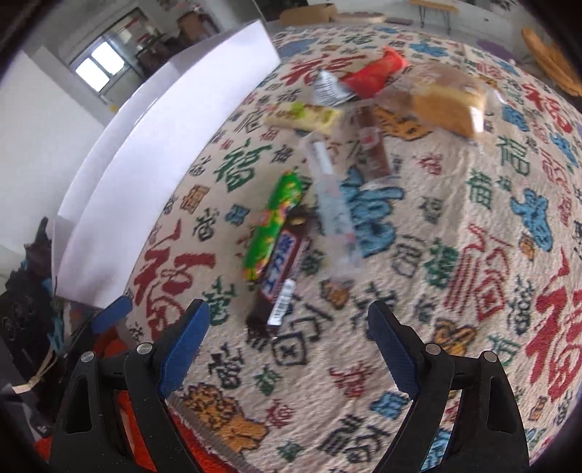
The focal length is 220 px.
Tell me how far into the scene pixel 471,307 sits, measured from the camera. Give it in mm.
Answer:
approx. 110 millimetres
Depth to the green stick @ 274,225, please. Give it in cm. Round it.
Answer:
approx. 17 centimetres
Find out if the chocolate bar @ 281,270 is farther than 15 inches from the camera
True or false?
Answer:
false
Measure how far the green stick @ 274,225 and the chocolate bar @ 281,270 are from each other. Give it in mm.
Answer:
approx. 36 millimetres
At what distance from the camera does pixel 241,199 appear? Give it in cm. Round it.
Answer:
approx. 22 centimetres
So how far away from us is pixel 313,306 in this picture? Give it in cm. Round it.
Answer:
approx. 15 centimetres
